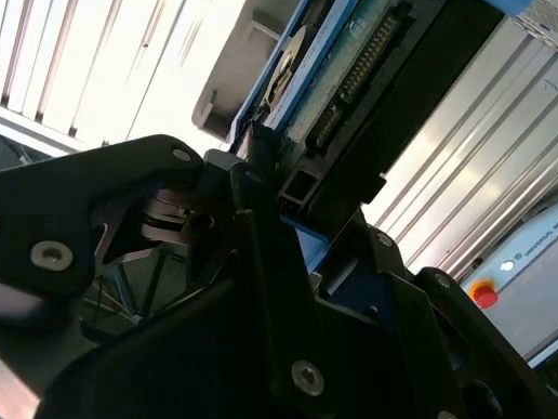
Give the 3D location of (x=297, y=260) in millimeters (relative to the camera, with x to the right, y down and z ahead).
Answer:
(4, 11, 94)

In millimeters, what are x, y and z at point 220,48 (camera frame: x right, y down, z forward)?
(-63, -173, 451)

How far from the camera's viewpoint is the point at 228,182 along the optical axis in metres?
0.12

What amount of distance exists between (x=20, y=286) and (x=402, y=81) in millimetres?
92

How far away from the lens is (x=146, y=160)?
4.04 inches

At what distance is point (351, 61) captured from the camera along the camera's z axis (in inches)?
4.31

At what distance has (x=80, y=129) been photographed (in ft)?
1.63

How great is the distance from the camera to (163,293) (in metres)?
1.68

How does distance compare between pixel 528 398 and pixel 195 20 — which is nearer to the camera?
pixel 528 398

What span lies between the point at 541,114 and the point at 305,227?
0.50 m

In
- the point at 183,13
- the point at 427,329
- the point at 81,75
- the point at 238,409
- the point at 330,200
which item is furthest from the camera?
the point at 81,75

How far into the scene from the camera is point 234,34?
1.438 ft

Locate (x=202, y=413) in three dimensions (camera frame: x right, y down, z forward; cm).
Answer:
(-1.1, 3.0, 6.3)

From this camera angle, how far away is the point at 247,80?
0.46 m

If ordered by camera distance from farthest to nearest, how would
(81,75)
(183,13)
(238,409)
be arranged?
(81,75) → (183,13) → (238,409)

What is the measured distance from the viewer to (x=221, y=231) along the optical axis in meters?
0.12

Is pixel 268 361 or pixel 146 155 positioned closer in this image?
pixel 268 361

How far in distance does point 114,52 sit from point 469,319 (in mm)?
451

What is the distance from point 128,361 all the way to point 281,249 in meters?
0.04

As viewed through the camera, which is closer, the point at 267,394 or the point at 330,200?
the point at 267,394

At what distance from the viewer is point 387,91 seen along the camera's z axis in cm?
10.7

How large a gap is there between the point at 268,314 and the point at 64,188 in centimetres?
4.7

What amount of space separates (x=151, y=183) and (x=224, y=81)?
15.34 inches
